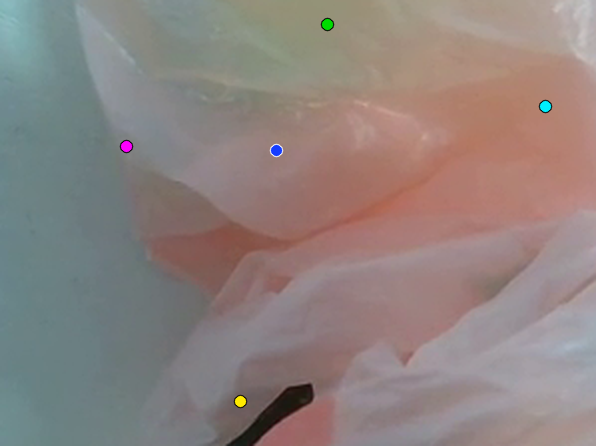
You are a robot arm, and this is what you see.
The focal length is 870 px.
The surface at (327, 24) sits 12.4cm from the camera.
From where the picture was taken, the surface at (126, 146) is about 12.4cm away.
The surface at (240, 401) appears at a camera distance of 12.9cm.
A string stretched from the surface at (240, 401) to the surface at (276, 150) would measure 3.8cm.
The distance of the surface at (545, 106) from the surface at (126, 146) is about 6.4cm.
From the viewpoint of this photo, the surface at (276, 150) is 12.8cm away.
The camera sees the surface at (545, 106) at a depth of 13.5cm.
